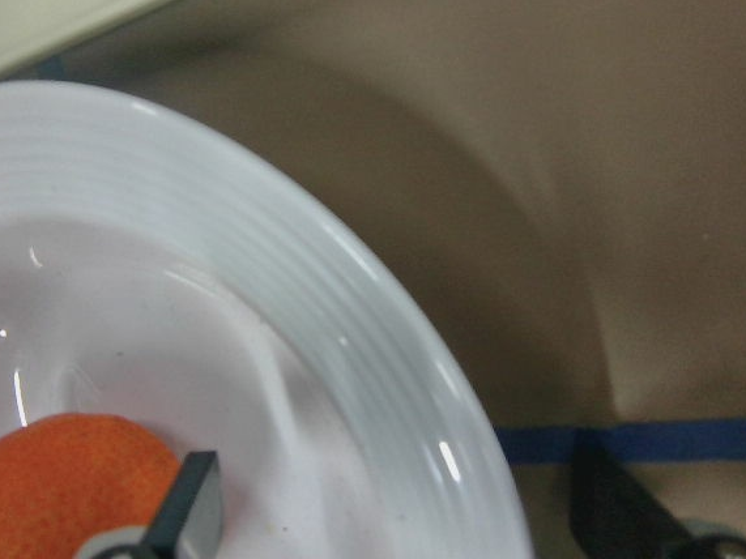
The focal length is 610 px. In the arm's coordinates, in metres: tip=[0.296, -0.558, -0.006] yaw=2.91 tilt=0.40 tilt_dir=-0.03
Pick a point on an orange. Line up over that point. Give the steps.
Orange: pixel (72, 477)
Where the gripper would land: (391, 464)
Error right in the image ≈ -0.067 m
Error up in the image ≈ 0.006 m (measured parallel to the ground, though from here the point appears below the landing spot)
Image right, in the arm's axes = (cos(yaw), sin(yaw)) = (cos(2.91), sin(2.91)) = (-0.973, 0.230)
Image up, in the arm's axes = (-sin(yaw), cos(yaw)) = (-0.230, -0.973)
Move = error right · image right + error up · image up = -0.067 · (-0.973, 0.230) + 0.006 · (-0.230, -0.973) = (0.064, -0.021) m
New position = tip + move = (0.296, -0.558) + (0.064, -0.021) = (0.360, -0.579) m
Length of the move = √(0.064² + (-0.021)²) = 0.067 m
Lined up to begin with (within 0.02 m)? 0.067 ≥ 0.02, so no
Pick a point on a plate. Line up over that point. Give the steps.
Plate: pixel (124, 265)
Where the gripper would land: (391, 464)
Error right in the image ≈ -0.066 m
Error up in the image ≈ 0.053 m
Image right, in the arm's axes = (cos(yaw), sin(yaw)) = (cos(2.91), sin(2.91)) = (-0.973, 0.230)
Image up, in the arm's axes = (-sin(yaw), cos(yaw)) = (-0.230, -0.973)
Move = error right · image right + error up · image up = -0.066 · (-0.973, 0.230) + 0.053 · (-0.230, -0.973) = (0.052, -0.067) m
New position = tip + move = (0.296, -0.558) + (0.052, -0.067) = (0.348, -0.625) m
Length of the move = √(0.052² + (-0.067)²) = 0.085 m
Lined up to begin with (within 0.02 m)? 0.085 ≥ 0.02, so no
